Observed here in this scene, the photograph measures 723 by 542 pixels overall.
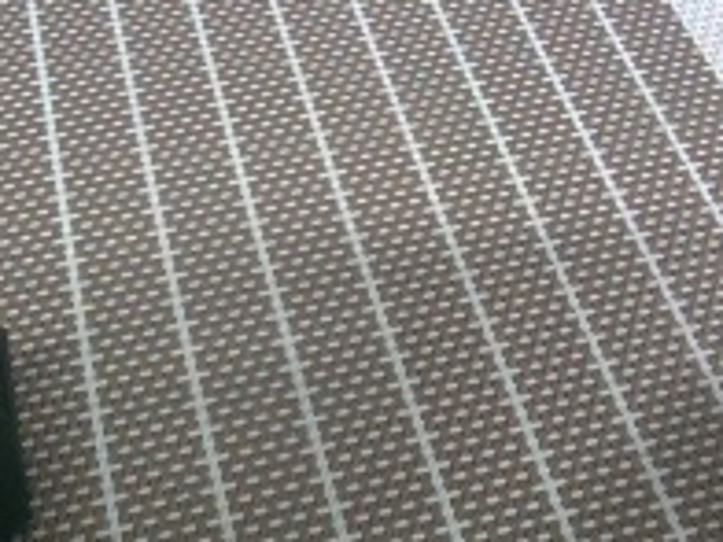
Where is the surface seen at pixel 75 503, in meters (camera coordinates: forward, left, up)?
(0.093, 0.034, -0.028)

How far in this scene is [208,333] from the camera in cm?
10.5

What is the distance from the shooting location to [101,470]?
0.095m

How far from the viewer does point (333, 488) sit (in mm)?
95

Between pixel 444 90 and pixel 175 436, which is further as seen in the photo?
pixel 444 90

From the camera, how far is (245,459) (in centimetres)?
9.7

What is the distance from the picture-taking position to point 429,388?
10.2cm

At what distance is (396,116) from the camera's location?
0.125 metres

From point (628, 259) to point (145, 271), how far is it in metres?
0.067

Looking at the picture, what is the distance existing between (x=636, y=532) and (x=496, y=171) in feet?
0.177

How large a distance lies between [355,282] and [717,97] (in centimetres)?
6.6

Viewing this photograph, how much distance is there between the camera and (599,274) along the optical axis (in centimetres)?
11.2

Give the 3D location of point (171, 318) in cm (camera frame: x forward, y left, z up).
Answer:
(10.6, 2.5, -0.6)

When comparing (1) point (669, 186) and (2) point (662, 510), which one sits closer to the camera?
(2) point (662, 510)

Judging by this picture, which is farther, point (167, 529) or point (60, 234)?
point (60, 234)

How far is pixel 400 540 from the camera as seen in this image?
9.2cm

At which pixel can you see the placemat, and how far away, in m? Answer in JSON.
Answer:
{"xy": [326, 263], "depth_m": 0.111}

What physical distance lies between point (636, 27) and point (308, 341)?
7.8cm
